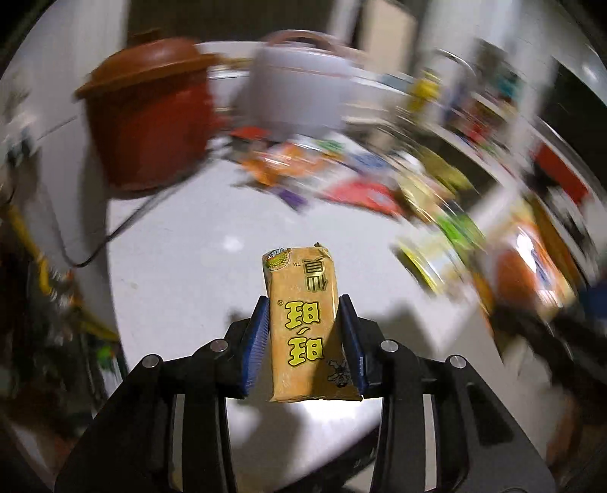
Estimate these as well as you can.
1. how far away is the tan snack packet at pixel x=300, y=322 from the white counter at pixel x=182, y=235
8.0 in
2. Which lies at a shorter distance from the camera: the white counter at pixel x=182, y=235 or the tan snack packet at pixel x=300, y=322?
the tan snack packet
3. Where along the depth axis is the point at x=382, y=316, counting from the camera?
8.9 in
4. Could you check which is nearer to the camera, the point at x=354, y=274 or the point at x=283, y=270?
the point at x=283, y=270
5. For this image, is the camera closer to the point at x=440, y=339 or not, when compared with the point at x=238, y=206? Write 1 for yes and 0 for no.
1
6. Based on this photo, what's the distance between the point at x=283, y=270 and the point at x=354, y=274?
5.8 in
7. What is the direct line distance between the point at x=382, y=316 and the point at x=440, y=339?
3.0 in
